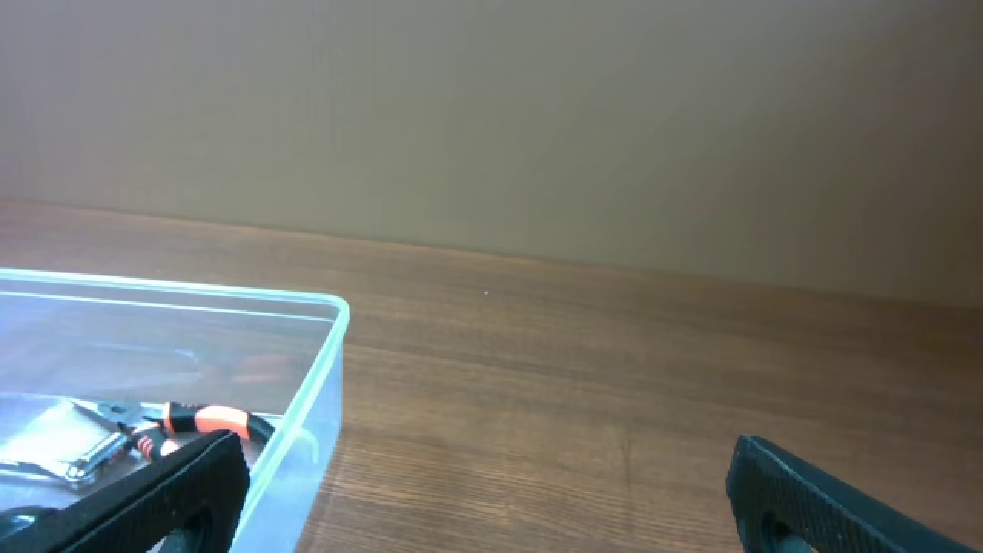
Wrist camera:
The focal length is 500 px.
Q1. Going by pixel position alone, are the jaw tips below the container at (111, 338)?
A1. Yes.

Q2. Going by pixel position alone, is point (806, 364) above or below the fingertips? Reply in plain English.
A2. Point (806, 364) appears above the fingertips in the image.

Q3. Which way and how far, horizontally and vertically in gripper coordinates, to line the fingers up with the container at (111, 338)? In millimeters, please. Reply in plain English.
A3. You'd move 261 mm left and 111 mm down.

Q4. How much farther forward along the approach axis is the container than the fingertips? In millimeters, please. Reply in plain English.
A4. Roughly 219 mm ahead of the tips.

